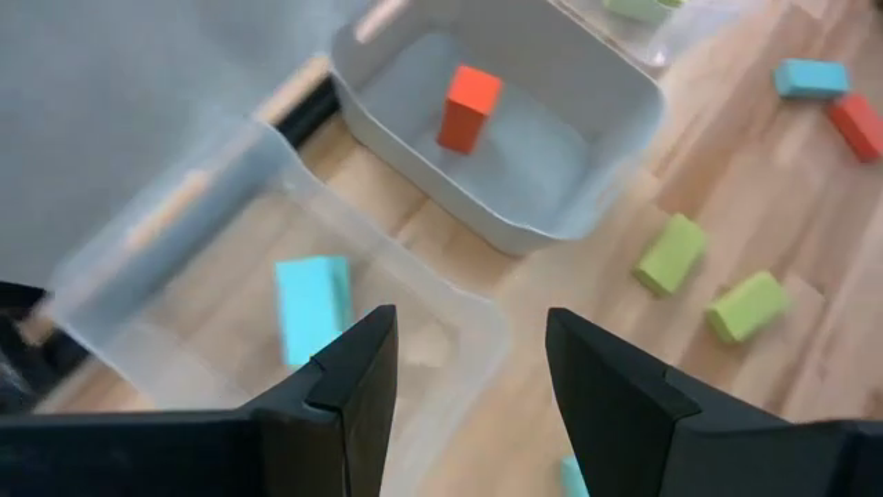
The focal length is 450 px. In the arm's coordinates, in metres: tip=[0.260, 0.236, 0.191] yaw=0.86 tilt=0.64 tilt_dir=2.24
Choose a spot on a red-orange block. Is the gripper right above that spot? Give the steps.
Red-orange block: pixel (476, 87)
Going straight down, the gripper lands at: (421, 363)
Gap right in the picture ≈ 0.029 m
Gap up in the picture ≈ 0.170 m
Picture right, in the arm's axes = (cos(yaw), sin(yaw)) = (cos(0.86), sin(0.86)) = (0.652, 0.758)
Picture up, in the arm's axes = (-sin(yaw), cos(yaw)) = (-0.758, 0.652)
Move = gap right × picture right + gap up × picture up = 0.029 × (0.652, 0.758) + 0.170 × (-0.758, 0.652) = (-0.110, 0.133) m
Target = tip + move = (0.260, 0.236) + (-0.110, 0.133) = (0.150, 0.369) m
Distance to move = √((-0.110)² + 0.133²) = 0.173 m
Lined up (within 0.02 m)? 0.173 ≥ 0.02, so no
